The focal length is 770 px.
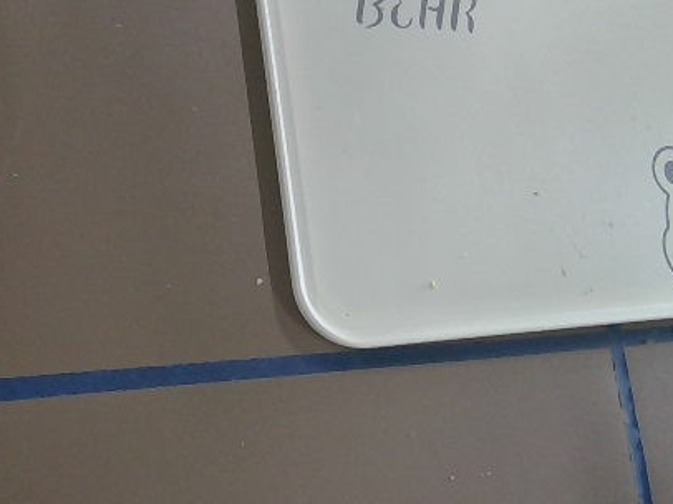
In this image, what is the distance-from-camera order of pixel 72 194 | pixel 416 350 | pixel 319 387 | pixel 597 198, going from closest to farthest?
pixel 72 194 → pixel 319 387 → pixel 416 350 → pixel 597 198

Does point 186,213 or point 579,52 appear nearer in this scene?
point 186,213

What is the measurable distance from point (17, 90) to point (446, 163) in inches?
8.86

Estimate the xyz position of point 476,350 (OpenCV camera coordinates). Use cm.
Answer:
(7.4, 5.3, 41.3)

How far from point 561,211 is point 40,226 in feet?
0.946

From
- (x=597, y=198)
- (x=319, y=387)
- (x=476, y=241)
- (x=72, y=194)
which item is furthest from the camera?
(x=597, y=198)

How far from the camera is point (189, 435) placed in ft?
1.120

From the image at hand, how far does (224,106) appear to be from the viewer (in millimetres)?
389

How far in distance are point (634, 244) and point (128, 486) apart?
325 millimetres

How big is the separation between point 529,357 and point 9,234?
0.897 ft

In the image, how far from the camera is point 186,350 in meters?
0.350

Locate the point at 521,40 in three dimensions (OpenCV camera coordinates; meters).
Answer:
(0.112, -0.128, 0.479)

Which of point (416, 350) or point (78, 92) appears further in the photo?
point (416, 350)

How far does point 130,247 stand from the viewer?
352 millimetres

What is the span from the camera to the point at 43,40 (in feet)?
1.183

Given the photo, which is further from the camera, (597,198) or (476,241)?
(597,198)

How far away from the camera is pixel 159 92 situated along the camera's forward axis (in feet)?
1.238

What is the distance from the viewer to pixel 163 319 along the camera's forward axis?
350mm

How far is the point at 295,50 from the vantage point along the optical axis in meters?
0.414

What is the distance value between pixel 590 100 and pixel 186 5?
254mm

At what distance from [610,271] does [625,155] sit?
0.258ft

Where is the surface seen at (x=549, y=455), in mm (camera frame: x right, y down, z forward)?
(114, 109, 414)

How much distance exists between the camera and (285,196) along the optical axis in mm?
387
